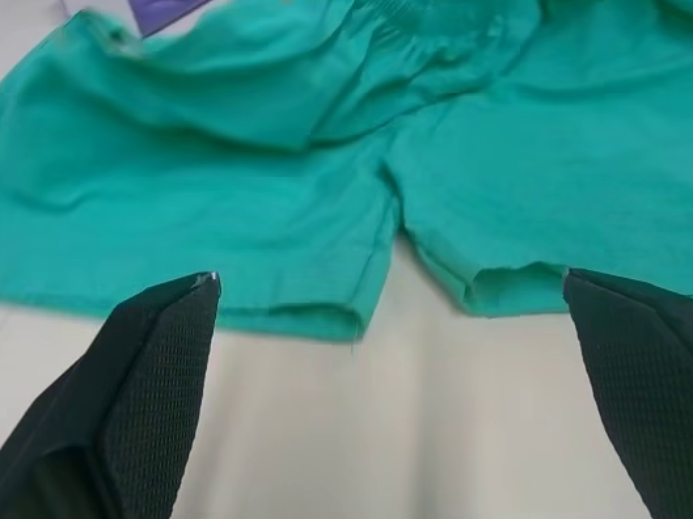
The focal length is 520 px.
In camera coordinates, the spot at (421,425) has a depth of 18.2 cm.
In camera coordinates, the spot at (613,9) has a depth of 34.0 cm.
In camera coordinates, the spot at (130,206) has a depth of 27.1 cm.
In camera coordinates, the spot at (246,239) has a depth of 25.0 cm.
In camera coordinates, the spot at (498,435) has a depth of 17.6 cm.
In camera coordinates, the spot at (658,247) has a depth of 22.9 cm.
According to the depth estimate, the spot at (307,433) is 18.3 cm from the camera.
